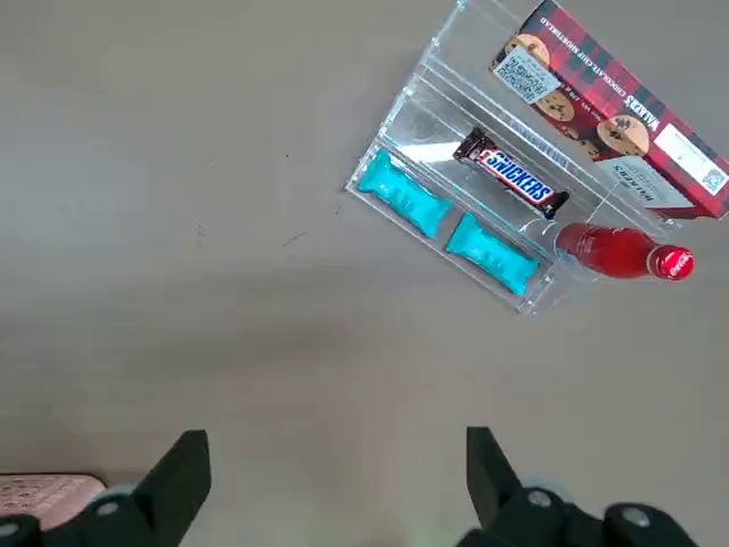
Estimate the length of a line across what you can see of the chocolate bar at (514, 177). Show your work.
Actual size ≈ 13.5 cm
Endpoints: (464, 141), (558, 209)
Apparent size = √((558 - 464)² + (209 - 141)²) = 116 px
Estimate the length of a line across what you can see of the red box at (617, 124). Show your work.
Actual size ≈ 7.8 cm
Endpoints: (590, 156), (647, 91)
Apparent size = √((647 - 590)² + (156 - 91)²) = 86 px
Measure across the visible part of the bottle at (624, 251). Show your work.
Actual size ≈ 4.8 cm
Endpoints: (622, 277), (627, 228)
Apparent size = √((627 - 622)² + (277 - 228)²) = 49 px
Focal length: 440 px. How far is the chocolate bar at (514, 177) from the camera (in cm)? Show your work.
Distance = focal length × actual size / apparent size = 440 × 13.5 / 116 = 51.2 cm
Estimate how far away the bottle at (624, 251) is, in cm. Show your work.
Distance = focal length × actual size / apparent size = 440 × 4.8 / 49 = 43.1 cm
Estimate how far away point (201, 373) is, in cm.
64.6
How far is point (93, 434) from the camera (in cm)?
66.0
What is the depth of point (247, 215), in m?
0.610
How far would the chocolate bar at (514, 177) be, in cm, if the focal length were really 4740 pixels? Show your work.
Distance = focal length × actual size / apparent size = 4740 × 13.5 / 116 = 551.6 cm
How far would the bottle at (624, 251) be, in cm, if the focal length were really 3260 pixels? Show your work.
Distance = focal length × actual size / apparent size = 3260 × 4.8 / 49 = 319.3 cm
